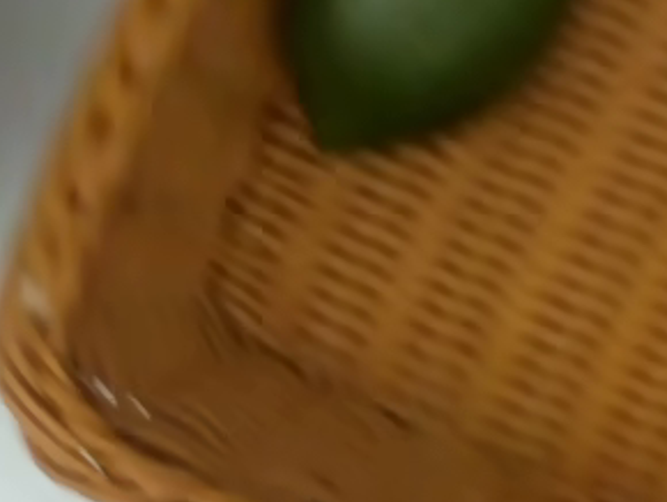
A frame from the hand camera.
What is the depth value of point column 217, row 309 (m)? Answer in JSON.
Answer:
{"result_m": 0.317}
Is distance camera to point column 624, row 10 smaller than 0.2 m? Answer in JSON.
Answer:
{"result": false}
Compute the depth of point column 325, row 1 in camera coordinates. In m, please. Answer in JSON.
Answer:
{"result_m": 0.292}
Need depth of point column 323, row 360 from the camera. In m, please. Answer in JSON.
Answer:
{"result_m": 0.324}
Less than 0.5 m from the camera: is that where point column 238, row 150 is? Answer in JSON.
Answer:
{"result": true}
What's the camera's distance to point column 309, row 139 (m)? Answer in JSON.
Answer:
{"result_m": 0.319}
